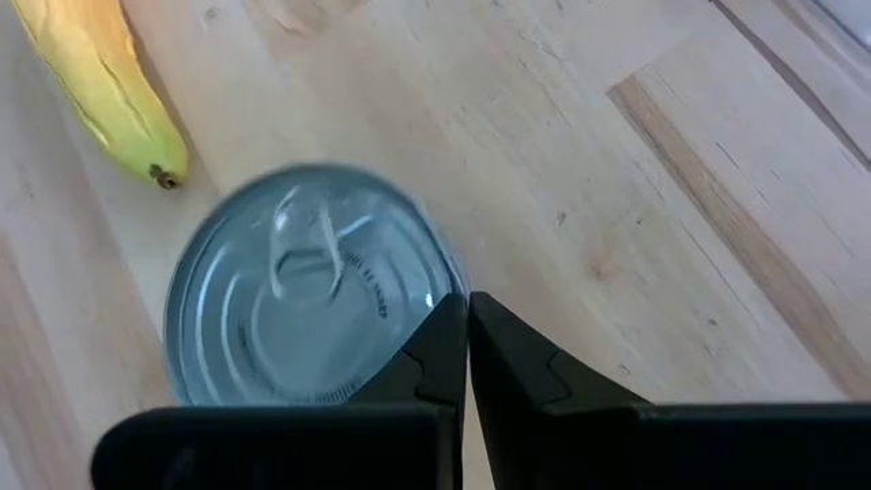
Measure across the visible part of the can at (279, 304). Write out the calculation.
Physical size ≈ 9.4 cm
Edge pixels: (176, 394), (406, 196)
Size in the image = √((406 − 176)² + (394 − 196)²) = 303 px
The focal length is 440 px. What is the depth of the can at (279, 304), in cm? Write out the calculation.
Depth = focal length × physical size / size in the image = 440 × 9.4 / 303 = 13.7 cm
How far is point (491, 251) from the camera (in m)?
0.142
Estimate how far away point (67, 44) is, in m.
0.146
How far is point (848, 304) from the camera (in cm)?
12.1
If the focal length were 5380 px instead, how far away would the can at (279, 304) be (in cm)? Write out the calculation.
Depth = focal length × physical size / size in the image = 5380 × 9.4 / 303 = 166.9 cm
